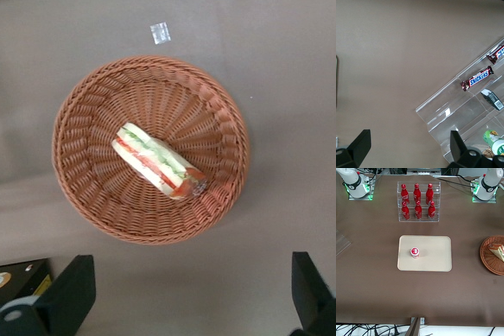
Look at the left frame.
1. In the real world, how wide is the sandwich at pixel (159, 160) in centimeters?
5.4 cm.
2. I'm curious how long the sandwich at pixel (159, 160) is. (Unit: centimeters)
16.5 cm.
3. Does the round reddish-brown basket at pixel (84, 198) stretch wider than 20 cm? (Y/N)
Y.
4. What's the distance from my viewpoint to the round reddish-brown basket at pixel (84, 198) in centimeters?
52.6 cm.
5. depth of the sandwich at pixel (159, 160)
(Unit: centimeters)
46.6 cm.
